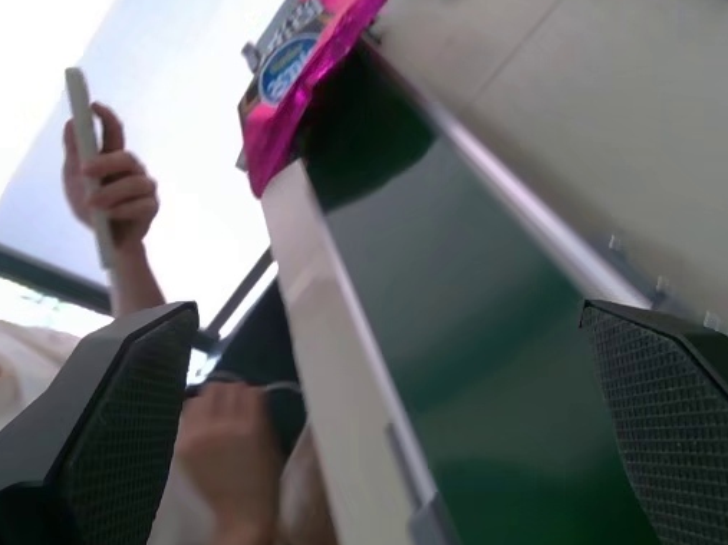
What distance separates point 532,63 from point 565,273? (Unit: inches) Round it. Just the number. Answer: 9
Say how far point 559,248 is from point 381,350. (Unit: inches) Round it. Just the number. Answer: 3
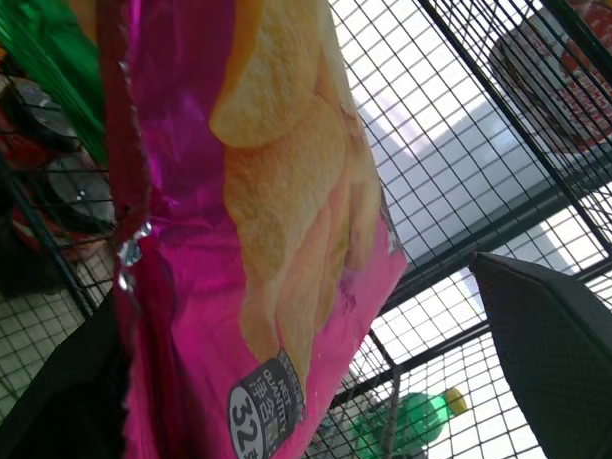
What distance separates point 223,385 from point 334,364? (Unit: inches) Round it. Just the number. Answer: 2
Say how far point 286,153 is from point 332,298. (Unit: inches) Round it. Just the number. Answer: 2
